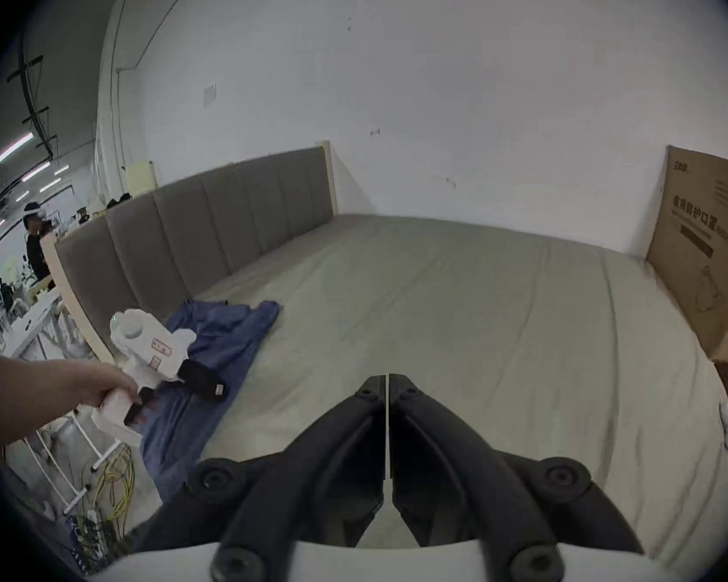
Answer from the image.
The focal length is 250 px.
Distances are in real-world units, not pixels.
> distance from pixel 512,90 to pixel 432,382?
97.9cm.
> distance from pixel 478,396 to pixel 337,80?
128.4cm.
> distance from pixel 246,408 to pixel 348,237?
70.2cm.
> Which lies at a shorter distance from the camera: pixel 432,382 or pixel 348,237?
Pixel 432,382.
> Tell me how far into the scene pixel 246,408 sits, measured from the camera.
35.3cm.
> How far into the scene is pixel 512,90, counting from the camera?
57.1cm.
> Does the gap between the lens and pixel 478,396 exceed 14cm? True or false?
True.
> camera to pixel 337,80 distance pls
85.7cm.
